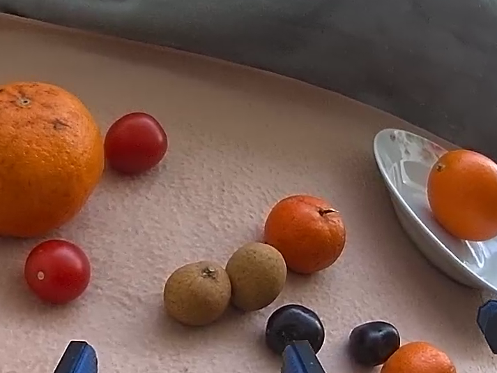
**In terms of actual physical length, which is longer, the rough orange at <17, 158> or the brown fruit at <258, 268>?
a: the brown fruit b: the rough orange**
b

**With the brown fruit at <258, 268> as the reference, is the rough orange at <17, 158> to its left or right in the image?
a: right b: left**
b

**in the picture, is the brown fruit at <258, 268> down or up relative to the rough orange at <17, 158>?
a: up b: down**
b

